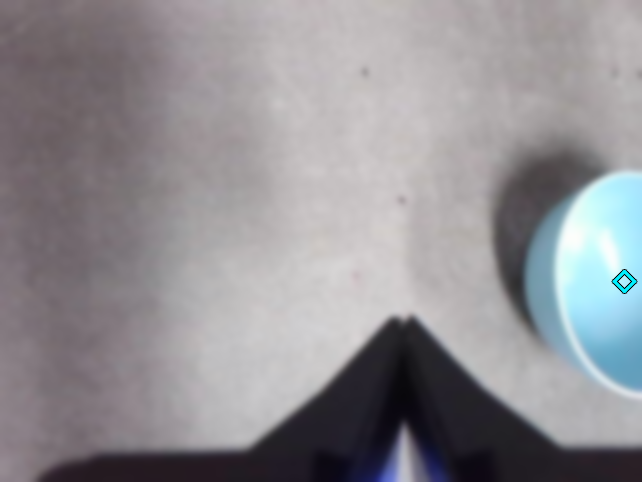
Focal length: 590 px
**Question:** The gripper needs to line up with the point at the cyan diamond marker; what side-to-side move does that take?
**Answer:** 14.1 centimeters to the right

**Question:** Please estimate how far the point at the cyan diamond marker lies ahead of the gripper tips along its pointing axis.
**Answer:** 23.4 centimeters

